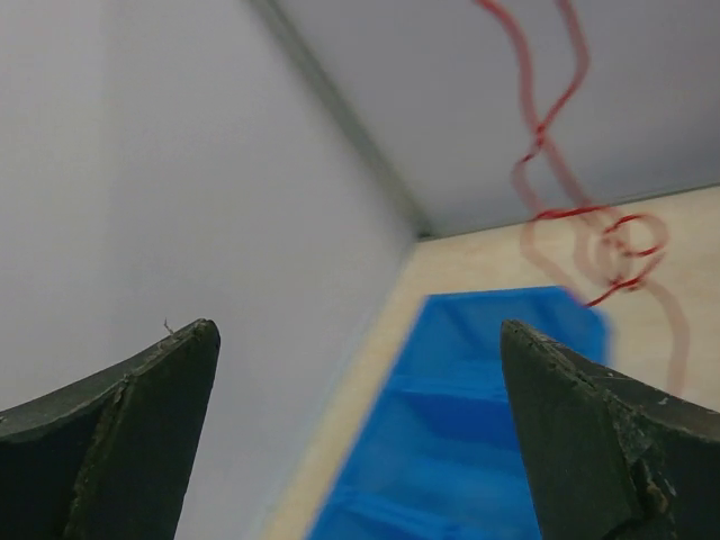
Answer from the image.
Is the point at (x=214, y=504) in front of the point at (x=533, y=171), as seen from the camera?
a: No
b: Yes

b

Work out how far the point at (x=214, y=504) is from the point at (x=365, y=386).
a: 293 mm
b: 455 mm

a

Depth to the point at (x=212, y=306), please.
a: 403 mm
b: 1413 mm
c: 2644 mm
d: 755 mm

d

